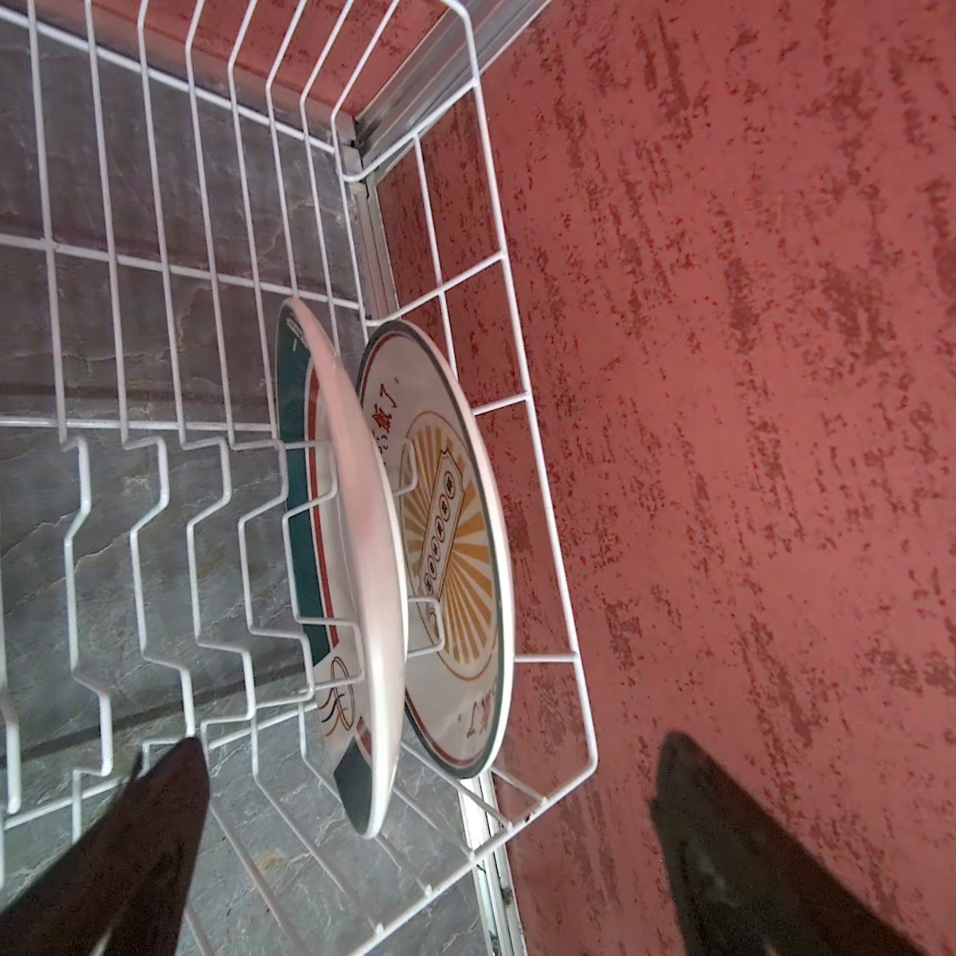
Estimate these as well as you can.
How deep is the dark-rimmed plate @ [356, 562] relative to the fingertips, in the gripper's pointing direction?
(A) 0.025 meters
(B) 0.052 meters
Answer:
B
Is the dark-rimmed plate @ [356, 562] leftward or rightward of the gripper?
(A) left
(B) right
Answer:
A
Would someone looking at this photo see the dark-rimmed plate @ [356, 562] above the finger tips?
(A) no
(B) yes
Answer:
B
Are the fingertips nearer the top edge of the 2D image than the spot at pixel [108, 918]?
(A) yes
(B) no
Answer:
A
